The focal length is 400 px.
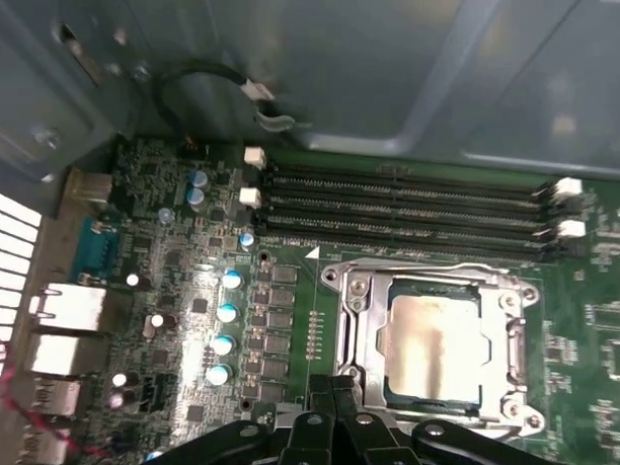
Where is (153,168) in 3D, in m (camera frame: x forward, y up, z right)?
(0.200, 0.032, -0.078)

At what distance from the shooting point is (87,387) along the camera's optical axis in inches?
6.51

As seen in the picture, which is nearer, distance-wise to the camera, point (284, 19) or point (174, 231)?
point (284, 19)

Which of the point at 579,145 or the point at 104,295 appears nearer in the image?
the point at 104,295

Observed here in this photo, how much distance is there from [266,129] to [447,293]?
113mm

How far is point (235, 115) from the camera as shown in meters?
0.181

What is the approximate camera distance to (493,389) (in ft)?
0.560

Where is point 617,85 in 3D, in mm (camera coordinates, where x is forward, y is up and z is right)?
(141, 52, 108)

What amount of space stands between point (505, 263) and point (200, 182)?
15.1cm

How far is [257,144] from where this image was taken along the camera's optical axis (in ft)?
0.672

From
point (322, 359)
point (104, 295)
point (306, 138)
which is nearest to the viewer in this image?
point (104, 295)

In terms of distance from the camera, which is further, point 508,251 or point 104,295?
point 508,251

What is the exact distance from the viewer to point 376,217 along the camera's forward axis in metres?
0.194

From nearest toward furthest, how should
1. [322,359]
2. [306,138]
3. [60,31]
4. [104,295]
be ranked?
[60,31]
[104,295]
[322,359]
[306,138]

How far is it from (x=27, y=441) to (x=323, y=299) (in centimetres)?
13.1

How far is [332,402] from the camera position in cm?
13.1

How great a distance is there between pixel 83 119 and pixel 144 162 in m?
0.065

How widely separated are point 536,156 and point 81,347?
21.9cm

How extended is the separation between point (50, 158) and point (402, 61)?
0.128 m

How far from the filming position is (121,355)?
0.176m

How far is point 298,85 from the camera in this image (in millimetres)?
162

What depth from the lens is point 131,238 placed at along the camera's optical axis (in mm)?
190

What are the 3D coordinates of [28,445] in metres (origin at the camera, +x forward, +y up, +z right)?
(0.152, -0.082, -0.109)
